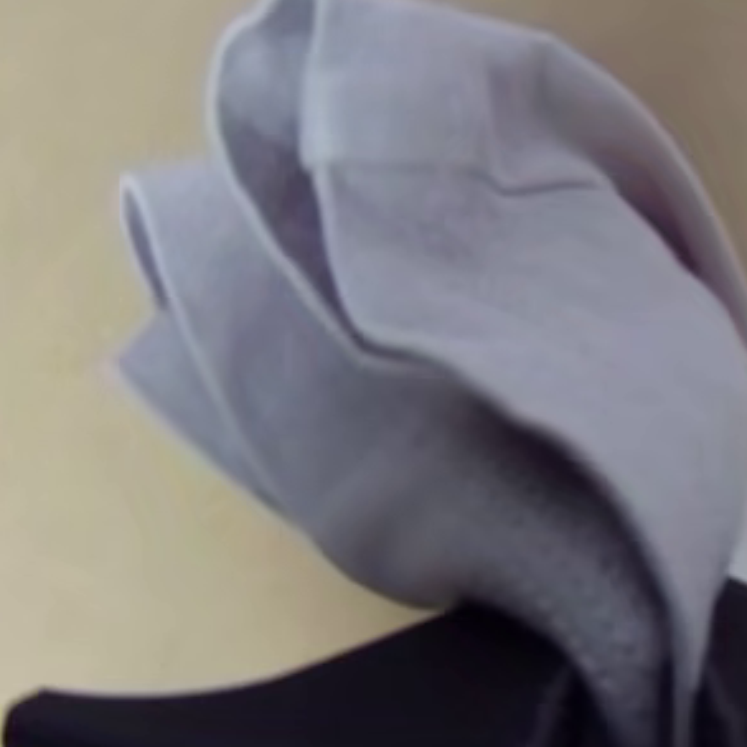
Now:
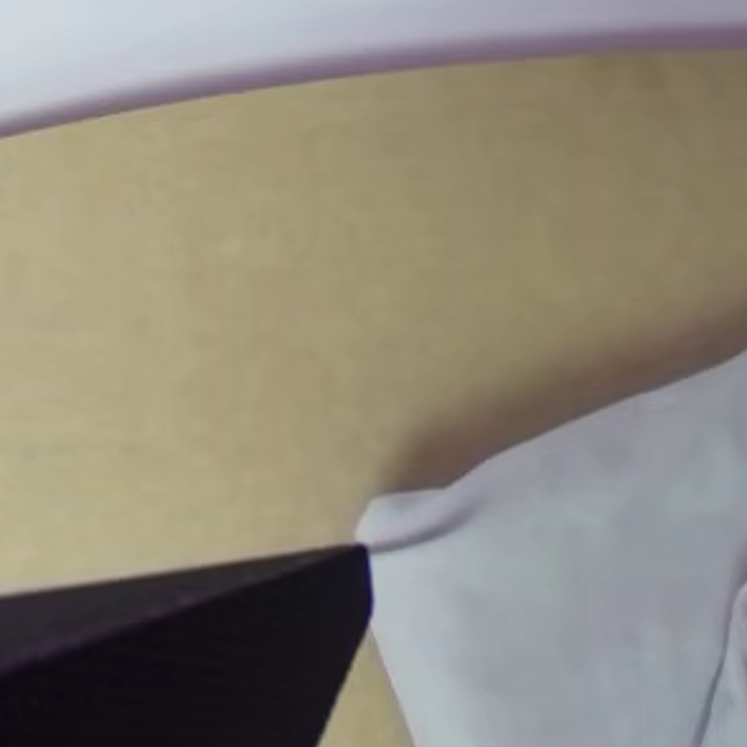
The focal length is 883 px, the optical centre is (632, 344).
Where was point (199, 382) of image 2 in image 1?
out of view
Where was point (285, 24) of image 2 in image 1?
out of view
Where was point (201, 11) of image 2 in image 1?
out of view
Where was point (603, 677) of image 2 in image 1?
out of view
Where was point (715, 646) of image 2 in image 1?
out of view
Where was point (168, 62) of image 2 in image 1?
out of view
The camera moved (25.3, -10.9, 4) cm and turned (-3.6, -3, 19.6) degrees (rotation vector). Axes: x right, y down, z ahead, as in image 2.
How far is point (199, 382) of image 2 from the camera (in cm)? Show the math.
In image 1: out of view, so can't triangulate
Depth by eye: about 30.9 cm
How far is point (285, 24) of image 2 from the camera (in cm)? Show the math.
In image 1: out of view, so can't triangulate
Depth by eye: about 34.1 cm
